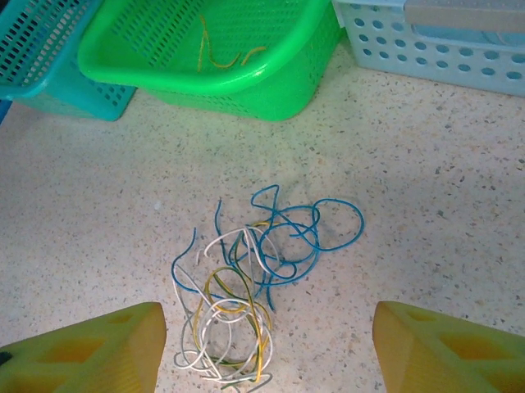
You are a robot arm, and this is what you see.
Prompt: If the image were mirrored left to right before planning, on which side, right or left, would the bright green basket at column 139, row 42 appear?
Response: Right.

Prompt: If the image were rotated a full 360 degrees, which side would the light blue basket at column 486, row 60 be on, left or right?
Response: Right.

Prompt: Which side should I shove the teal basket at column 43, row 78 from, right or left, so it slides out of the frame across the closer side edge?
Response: Right.

